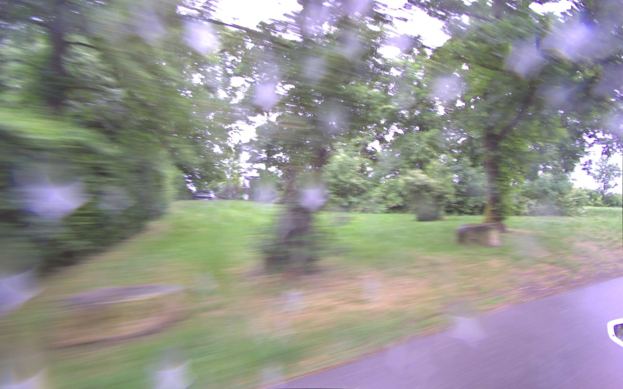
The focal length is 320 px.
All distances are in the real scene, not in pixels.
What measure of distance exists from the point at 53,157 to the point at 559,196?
20.8 m

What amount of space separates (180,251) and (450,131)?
2229cm

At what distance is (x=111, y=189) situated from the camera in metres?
7.49

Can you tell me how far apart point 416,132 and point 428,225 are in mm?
10430

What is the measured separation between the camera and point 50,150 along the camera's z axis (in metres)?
5.09

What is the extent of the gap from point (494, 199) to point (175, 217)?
1119cm

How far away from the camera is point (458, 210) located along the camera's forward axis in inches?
633

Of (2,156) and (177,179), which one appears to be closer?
(2,156)

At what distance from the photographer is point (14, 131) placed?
152 inches

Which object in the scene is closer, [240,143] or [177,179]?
[240,143]

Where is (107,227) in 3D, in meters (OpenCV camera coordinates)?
(-4.61, 0.66, 7.15)

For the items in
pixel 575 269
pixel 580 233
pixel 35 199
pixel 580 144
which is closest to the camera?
pixel 35 199

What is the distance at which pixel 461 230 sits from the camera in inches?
301

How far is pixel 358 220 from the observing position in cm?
1208

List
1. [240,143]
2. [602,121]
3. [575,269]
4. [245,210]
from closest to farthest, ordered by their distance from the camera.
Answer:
[240,143] → [575,269] → [245,210] → [602,121]

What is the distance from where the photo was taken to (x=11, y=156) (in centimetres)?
402

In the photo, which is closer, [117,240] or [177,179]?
[117,240]

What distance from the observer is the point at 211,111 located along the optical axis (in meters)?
3.37

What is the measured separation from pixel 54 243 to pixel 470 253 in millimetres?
7437

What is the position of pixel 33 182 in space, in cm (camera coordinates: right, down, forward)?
(-401, -19, 456)

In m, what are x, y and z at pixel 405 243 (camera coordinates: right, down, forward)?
(2.11, 1.04, 7.37)

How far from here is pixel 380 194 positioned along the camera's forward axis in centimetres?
1724

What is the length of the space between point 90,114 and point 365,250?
11115mm
